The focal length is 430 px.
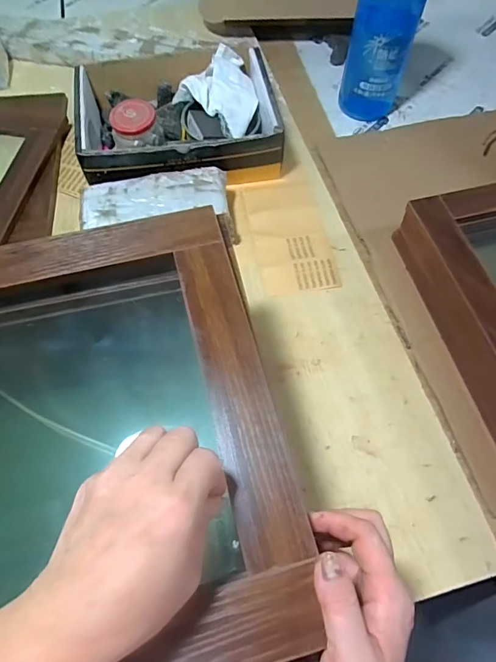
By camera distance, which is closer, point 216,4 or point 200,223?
point 200,223

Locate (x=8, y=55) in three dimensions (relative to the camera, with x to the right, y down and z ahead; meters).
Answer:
(-0.467, -0.536, 0.836)

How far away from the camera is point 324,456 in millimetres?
497

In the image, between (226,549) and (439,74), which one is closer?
(226,549)

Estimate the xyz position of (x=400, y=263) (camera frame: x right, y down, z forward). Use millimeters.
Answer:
(233, -103, 654)

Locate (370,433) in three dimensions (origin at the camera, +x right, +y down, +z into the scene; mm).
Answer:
(147, 123, 517)

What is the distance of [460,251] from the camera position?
1.780 feet

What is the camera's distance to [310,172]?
0.719 meters

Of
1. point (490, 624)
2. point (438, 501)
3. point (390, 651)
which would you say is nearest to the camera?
point (390, 651)

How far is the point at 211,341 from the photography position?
0.332 meters

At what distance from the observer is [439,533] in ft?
1.536

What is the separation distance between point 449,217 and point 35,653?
1.963ft

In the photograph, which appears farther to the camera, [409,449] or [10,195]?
[10,195]

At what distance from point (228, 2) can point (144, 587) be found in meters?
1.077

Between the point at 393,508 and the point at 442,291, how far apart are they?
279 millimetres

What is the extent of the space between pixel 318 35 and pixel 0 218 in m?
0.760

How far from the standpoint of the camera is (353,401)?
21.11 inches

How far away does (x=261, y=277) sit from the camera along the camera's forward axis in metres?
0.623

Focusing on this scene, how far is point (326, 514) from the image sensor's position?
28.8 cm

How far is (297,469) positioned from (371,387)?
0.144m

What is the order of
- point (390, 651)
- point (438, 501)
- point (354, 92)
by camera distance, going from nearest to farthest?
point (390, 651) < point (438, 501) < point (354, 92)

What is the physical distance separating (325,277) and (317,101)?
0.412 m

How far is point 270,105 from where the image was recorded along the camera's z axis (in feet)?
2.143
